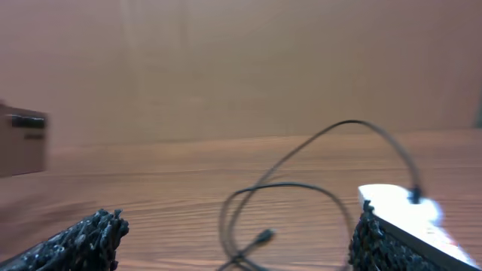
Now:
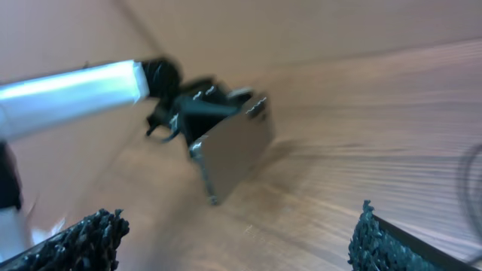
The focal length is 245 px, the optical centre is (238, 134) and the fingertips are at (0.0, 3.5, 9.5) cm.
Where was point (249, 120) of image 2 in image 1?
[11, 126]
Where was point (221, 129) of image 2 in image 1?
out of view
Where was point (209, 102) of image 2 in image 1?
out of view
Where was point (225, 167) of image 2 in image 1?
out of view
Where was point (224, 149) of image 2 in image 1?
out of view
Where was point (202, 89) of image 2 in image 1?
out of view
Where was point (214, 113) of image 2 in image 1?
out of view
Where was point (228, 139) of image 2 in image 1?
out of view
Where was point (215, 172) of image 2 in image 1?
out of view
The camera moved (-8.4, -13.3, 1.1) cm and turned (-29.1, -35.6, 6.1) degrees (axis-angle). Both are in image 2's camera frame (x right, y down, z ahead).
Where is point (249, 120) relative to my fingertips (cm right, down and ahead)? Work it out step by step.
In image 1: (11, 126)
Lens distortion: small
Without the rotation = (11, 126) rotated by (29.1, 35.6, -6.1) degrees = (192, 21)
Parallax in y = 21 - 120 = -99 px
Pixels from centre = 21 - 134 = -113 px
Depth = (focal length · move down - pixels from centre · move ahead) / parallax = (245 · (-13.3) - (-113) · 1.1) / (-99) = (-3258.5 - (-124.3)) / (-99) = -3134.2 / (-99) = 31.7 cm
Right of the camera = (x - centre x) · depth / focal length = (249 - 238) · 31.7 / 245 = 1.4 cm
Down from the camera = (y - centre y) · depth / focal length = (120 - 134) · 31.7 / 245 = -1.8 cm
Offset = (right, down, depth) - fingertips = (1.4, -1.8, 31.7) - (0.0, 3.5, 9.5) = (1.4, -5.3, 22.2) cm
Between the fingers? no
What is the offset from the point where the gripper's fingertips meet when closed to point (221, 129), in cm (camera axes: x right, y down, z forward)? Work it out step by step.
In image 1: out of view, so can't triangulate
Depth by eye ≈ 26.6 cm
Right of the camera = (x - centre x) · depth / focal length = (221 - 238) · 26.6 / 245 = -1.8 cm
Down from the camera = (y - centre y) · depth / focal length = (129 - 134) · 26.6 / 245 = -0.5 cm
Offset = (right, down, depth) - fingertips = (-1.8, -0.5, 26.6) - (0.0, 3.5, 9.5) = (-1.8, -4.0, 17.1) cm
Between the fingers? no
